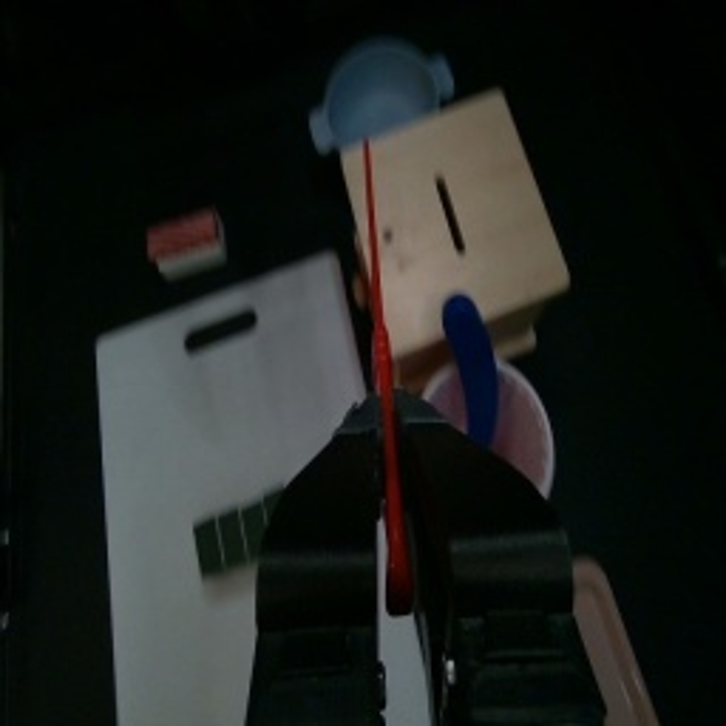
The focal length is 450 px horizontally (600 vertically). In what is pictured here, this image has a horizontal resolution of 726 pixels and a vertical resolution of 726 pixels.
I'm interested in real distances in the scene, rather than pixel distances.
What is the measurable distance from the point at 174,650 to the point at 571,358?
40.8 centimetres

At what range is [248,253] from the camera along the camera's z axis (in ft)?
1.631

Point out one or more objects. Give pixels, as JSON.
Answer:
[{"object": "knife", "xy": [378, 327]}]

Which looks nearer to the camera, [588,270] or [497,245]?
[497,245]

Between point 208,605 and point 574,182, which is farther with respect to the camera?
point 574,182

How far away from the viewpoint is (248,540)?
1.250ft

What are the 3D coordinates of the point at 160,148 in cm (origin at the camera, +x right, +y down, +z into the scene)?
(-26.2, -20.5, 56.2)

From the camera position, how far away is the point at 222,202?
0.525 meters

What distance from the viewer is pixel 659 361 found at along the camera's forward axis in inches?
16.54

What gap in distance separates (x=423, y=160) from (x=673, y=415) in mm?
287

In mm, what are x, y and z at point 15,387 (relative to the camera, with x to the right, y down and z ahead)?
(-373, 18, 467)

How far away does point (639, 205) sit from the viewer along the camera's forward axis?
0.478m

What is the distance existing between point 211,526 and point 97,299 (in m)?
0.255

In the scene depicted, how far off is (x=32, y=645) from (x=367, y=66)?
1.822 ft

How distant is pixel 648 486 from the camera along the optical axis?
38.4cm

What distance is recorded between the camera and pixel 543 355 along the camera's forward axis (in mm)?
430

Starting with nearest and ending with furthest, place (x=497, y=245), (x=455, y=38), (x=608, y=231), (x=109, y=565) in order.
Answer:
1. (x=497, y=245)
2. (x=109, y=565)
3. (x=608, y=231)
4. (x=455, y=38)

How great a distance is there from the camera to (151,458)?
42.8cm
